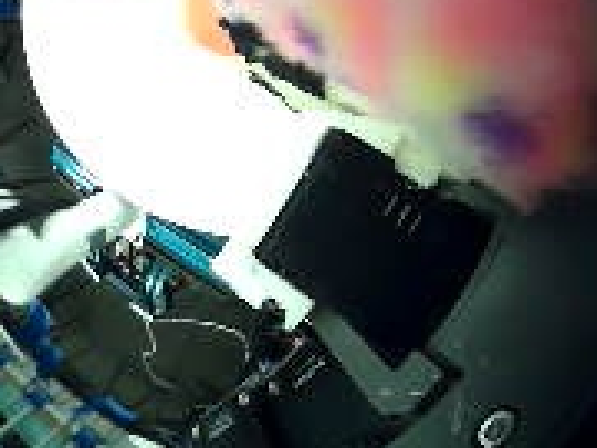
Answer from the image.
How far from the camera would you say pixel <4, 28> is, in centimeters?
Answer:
Maybe 66.9 cm.
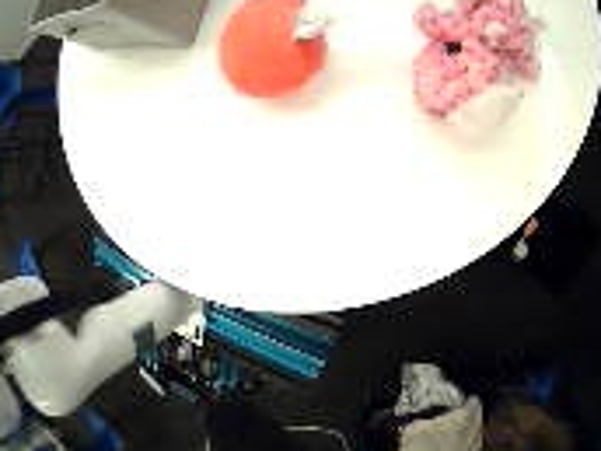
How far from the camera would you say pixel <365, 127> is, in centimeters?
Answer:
Maybe 28.3 cm.
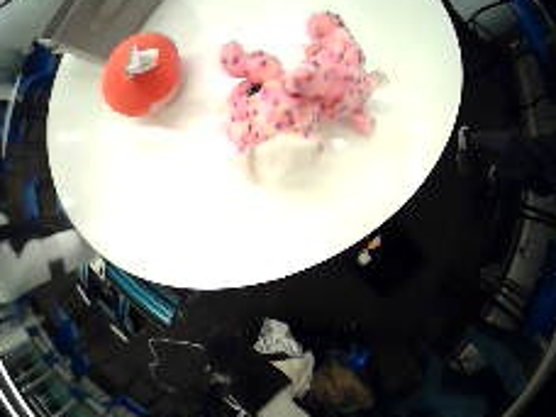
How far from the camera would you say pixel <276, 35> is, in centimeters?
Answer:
Maybe 17.9 cm.
